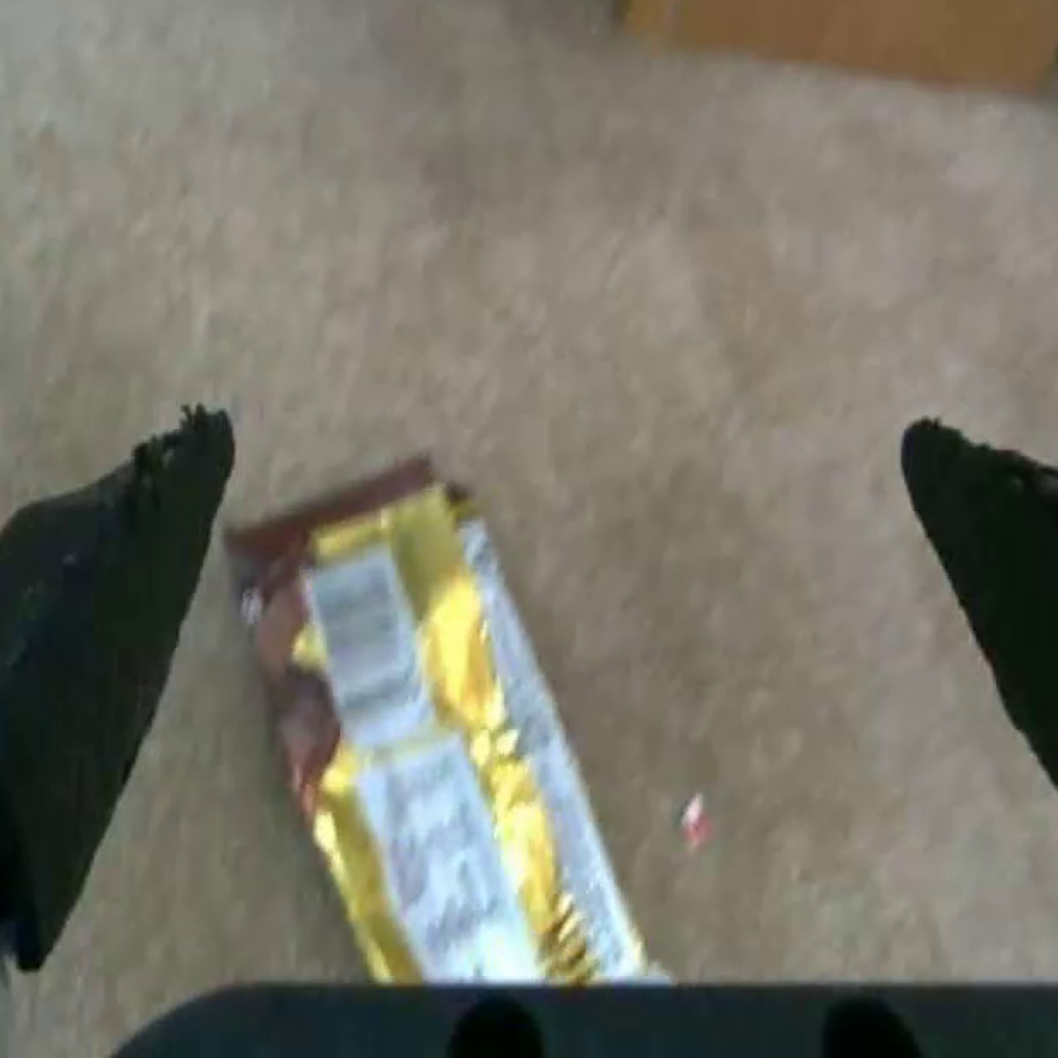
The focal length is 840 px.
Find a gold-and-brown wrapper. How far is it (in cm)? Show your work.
Location: (436, 715)
Endpoints: (303, 809), (556, 709)
Apparent size = sqrt((556 - 303)**2 + (809 - 709)**2) = 272 px
Real size ~ 6.7 cm
Depth = focal length * real size / apparent size = 840 * 6.7 / 272 = 20.7 cm
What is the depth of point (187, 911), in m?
0.185
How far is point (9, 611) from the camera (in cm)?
7.5
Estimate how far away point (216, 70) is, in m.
0.300
